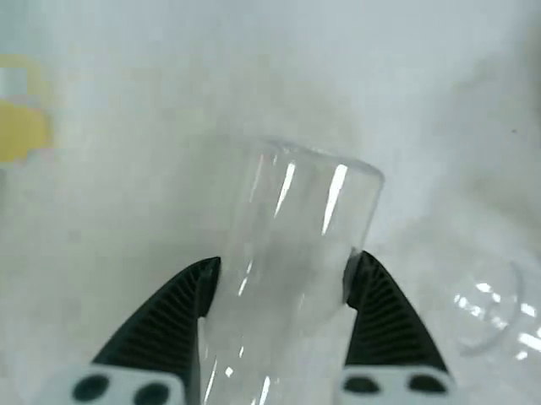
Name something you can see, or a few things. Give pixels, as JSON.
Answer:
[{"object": "clear bottle", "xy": [295, 218]}]

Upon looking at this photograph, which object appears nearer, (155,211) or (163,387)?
(163,387)

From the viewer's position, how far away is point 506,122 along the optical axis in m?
0.137

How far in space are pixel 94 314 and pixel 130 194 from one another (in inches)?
2.19

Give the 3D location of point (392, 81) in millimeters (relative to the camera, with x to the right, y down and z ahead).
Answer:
(42, -44, 140)

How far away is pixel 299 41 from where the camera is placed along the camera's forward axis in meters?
0.143

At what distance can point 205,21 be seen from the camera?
0.148 meters

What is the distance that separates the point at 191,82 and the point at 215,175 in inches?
1.50

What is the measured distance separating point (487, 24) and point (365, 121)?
0.056 m

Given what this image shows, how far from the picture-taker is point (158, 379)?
73mm

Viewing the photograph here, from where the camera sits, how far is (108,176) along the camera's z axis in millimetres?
158

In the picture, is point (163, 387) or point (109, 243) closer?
point (163, 387)

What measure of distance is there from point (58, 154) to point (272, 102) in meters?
0.091

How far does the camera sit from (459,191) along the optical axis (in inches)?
5.53

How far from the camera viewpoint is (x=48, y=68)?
0.507 ft

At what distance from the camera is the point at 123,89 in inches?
6.05

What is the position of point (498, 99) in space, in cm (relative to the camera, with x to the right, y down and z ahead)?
(7.9, -3.7, 13.7)
